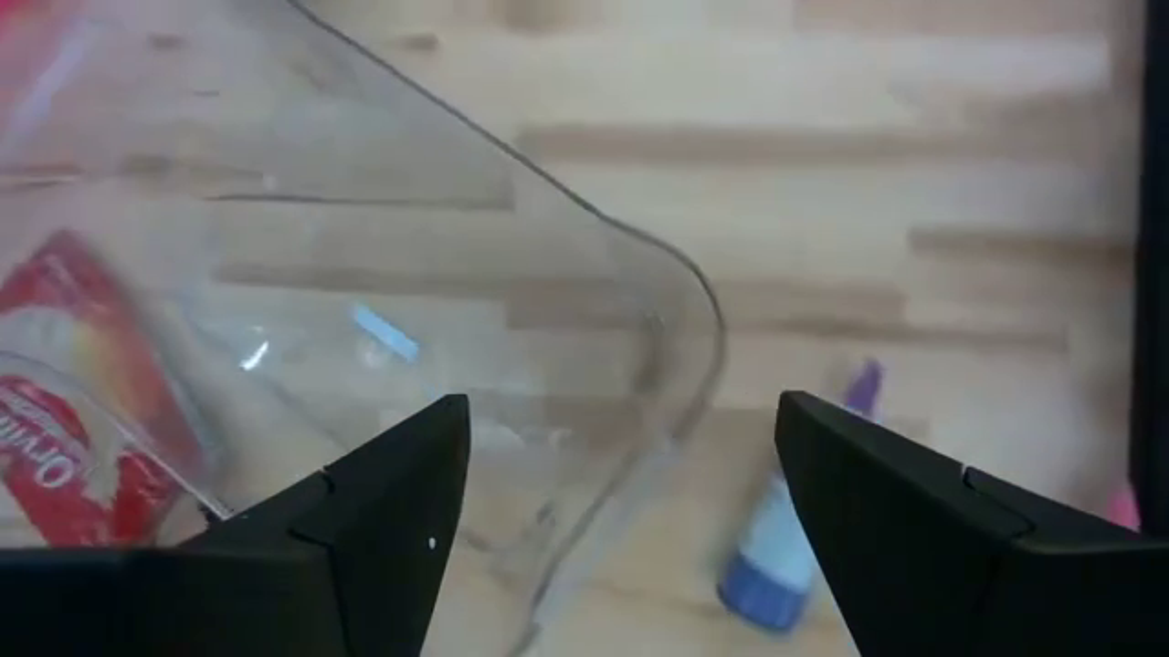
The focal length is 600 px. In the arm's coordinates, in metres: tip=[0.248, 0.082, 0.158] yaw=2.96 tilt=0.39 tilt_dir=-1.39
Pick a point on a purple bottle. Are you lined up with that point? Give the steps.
Purple bottle: at (782, 537)
Where the gripper would land: (659, 368)
Gap right in the picture ≈ 0.055 m
Gap up in the picture ≈ -0.075 m
Picture right, in the arm's axes = (cos(yaw), sin(yaw)) = (cos(2.96), sin(2.96)) = (-0.984, 0.181)
Picture up, in the arm's axes = (-sin(yaw), cos(yaw)) = (-0.181, -0.984)
Move = gap right · picture right + gap up · picture up = 0.055 · (-0.984, 0.181) + (-0.075) · (-0.181, -0.984) = (-0.041, 0.084) m
Goal = tip + move = (0.248, 0.082) + (-0.041, 0.084) = (0.207, 0.166) m
Length of the move = √((-0.041)² + 0.084²) = 0.093 m
Lined up (within 0.02 m)? 0.093 ≥ 0.02, so no
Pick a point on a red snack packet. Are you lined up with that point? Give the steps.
Red snack packet: at (64, 411)
Where the gripper would land: (659, 368)
Gap right in the picture ≈ -0.300 m
Gap up in the picture ≈ -0.024 m
Picture right, in the arm's axes = (cos(yaw), sin(yaw)) = (cos(2.96), sin(2.96)) = (-0.984, 0.181)
Picture up, in the arm's axes = (-sin(yaw), cos(yaw)) = (-0.181, -0.984)
Move = gap right · picture right + gap up · picture up = -0.300 · (-0.984, 0.181) + (-0.024) · (-0.181, -0.984) = (0.300, -0.031) m
Goal = tip + move = (0.248, 0.082) + (0.300, -0.031) = (0.548, 0.051) m
Length of the move = √(0.300² + (-0.031)²) = 0.302 m
Lined up (within 0.02 m)? 0.302 ≥ 0.02, so no
